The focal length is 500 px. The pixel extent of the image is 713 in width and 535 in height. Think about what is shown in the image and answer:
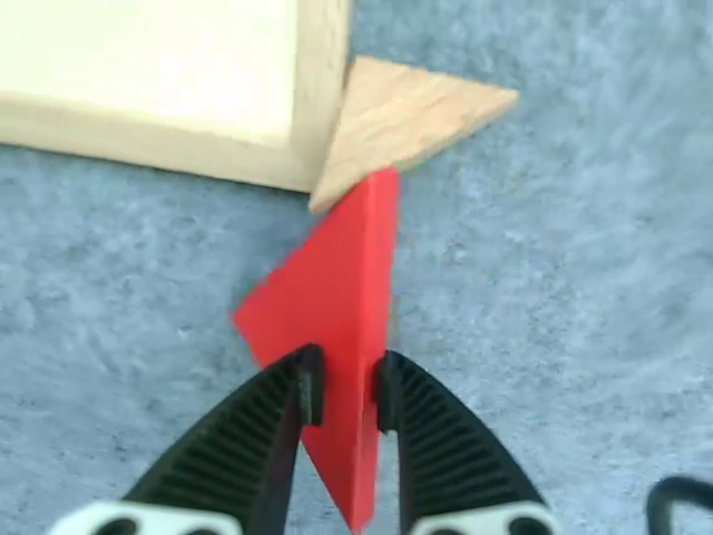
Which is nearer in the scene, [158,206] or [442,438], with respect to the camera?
[442,438]

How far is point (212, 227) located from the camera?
5.02 inches

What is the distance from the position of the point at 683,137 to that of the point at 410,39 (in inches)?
2.53

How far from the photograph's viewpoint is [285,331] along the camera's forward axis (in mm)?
129

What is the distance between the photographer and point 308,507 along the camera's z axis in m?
0.190

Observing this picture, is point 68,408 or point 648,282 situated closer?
point 648,282

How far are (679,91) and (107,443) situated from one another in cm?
19.5

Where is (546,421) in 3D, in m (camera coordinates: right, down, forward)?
(0.057, 0.049, 0.161)

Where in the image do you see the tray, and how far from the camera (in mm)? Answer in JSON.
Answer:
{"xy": [156, 62], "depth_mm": 104}

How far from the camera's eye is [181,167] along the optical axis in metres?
0.109

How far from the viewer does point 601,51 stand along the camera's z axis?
0.336ft

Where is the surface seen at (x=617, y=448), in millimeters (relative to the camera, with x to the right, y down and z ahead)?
(82, 60, 167)

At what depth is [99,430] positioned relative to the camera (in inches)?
6.71

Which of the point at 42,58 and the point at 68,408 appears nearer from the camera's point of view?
the point at 42,58

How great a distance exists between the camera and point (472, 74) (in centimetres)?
10.6

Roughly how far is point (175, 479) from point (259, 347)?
6.0 cm

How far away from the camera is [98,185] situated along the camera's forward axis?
0.122 meters
